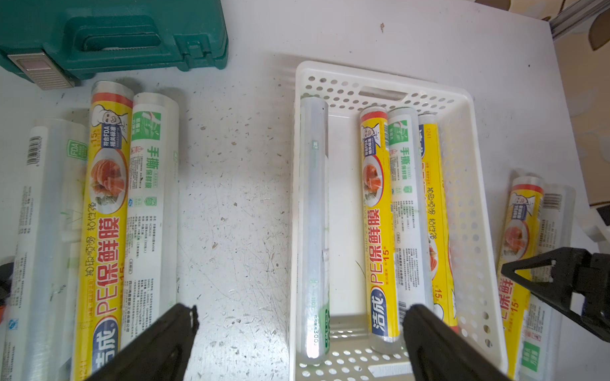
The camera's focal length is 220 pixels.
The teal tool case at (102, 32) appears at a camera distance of 0.261 meters.
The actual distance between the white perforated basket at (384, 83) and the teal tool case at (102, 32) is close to 0.351 meters.
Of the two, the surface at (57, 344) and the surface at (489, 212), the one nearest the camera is the surface at (57, 344).
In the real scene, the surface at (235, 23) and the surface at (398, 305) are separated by 0.448 meters, point to point.
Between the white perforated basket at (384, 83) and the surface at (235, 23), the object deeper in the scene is the surface at (235, 23).
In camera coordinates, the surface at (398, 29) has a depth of 0.420 meters.
